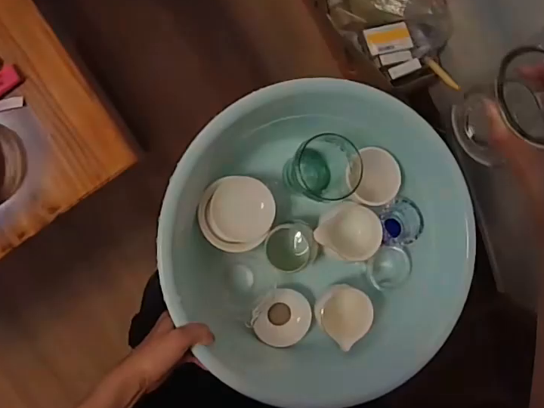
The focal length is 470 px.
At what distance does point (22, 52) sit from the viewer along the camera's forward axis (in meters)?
0.394

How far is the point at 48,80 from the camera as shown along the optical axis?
1.324 feet

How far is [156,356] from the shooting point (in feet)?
1.519

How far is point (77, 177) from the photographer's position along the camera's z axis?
422mm

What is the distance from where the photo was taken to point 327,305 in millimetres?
597

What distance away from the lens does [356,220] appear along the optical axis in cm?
66.7

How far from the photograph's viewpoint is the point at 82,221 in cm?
119.8

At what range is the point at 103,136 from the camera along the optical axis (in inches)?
16.59

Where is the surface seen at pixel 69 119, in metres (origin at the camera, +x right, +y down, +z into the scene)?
(-0.190, -0.086, 0.412)

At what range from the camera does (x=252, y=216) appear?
58.5 centimetres
